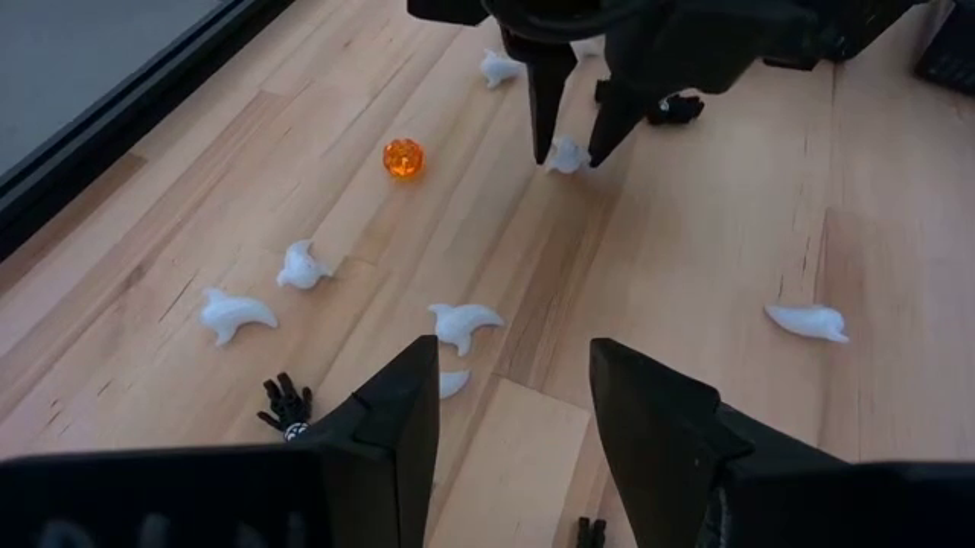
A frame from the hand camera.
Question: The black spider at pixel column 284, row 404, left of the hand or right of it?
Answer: left

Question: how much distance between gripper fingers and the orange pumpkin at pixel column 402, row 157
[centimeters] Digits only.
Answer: 20

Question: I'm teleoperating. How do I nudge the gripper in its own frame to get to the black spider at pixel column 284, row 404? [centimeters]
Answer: 10 to the left; 7 down; 8 forward

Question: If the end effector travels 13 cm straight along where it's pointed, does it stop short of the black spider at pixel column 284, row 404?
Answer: no

